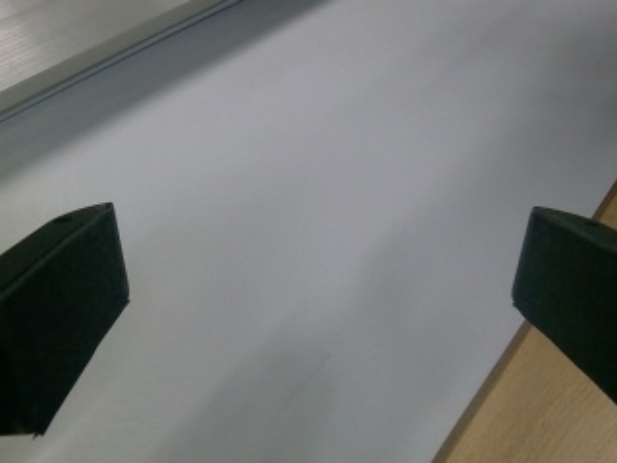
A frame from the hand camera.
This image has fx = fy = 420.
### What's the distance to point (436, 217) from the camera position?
183 mm.

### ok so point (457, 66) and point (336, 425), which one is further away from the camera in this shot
Point (457, 66).

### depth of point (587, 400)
143 mm.

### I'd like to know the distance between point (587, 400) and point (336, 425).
85 mm.

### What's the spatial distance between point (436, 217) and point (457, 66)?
114 mm.

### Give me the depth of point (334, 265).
168 mm.

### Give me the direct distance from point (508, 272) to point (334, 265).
68 mm.

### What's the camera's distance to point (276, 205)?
184 mm.

